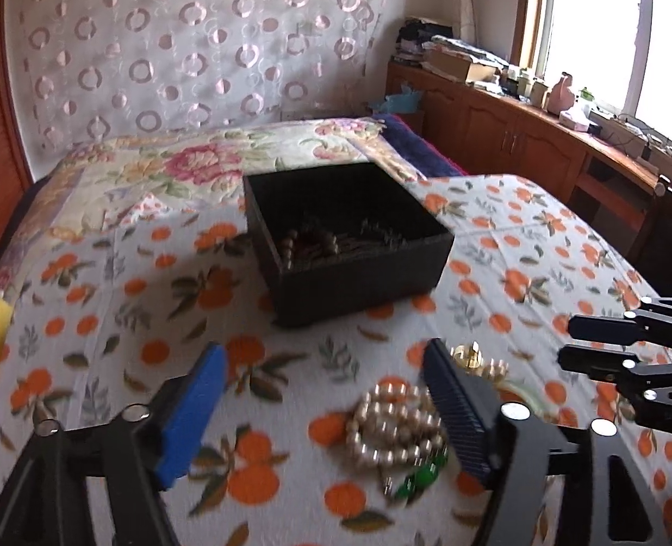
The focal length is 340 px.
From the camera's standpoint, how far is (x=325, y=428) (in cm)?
17.6

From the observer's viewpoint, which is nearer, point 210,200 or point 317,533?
point 317,533

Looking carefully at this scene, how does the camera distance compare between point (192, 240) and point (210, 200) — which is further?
point (210, 200)

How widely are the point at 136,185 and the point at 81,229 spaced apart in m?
0.277

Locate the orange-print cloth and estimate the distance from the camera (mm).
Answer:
(119, 303), 225 mm

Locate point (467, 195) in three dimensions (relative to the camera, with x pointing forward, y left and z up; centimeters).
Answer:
(39.2, -16.7, 9.6)

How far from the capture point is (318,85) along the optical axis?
189.5 cm

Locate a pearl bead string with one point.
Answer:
(391, 427)

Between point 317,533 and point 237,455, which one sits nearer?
point 317,533

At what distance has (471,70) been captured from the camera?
141.9 centimetres

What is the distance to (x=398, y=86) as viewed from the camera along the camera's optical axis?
1.950 metres

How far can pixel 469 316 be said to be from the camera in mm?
247

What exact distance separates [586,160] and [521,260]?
1143 mm

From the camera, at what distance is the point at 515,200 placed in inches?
15.75

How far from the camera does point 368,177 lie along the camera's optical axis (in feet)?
1.010

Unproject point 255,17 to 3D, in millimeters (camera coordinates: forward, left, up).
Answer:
(1473, 455, 1465)

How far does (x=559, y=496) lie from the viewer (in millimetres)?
137

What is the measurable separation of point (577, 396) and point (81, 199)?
1.108 m

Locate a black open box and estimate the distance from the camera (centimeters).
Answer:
(348,237), 29.2 centimeters

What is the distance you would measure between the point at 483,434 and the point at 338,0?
2.241 metres

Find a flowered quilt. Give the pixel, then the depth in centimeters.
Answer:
(196, 161), 101.4 centimeters
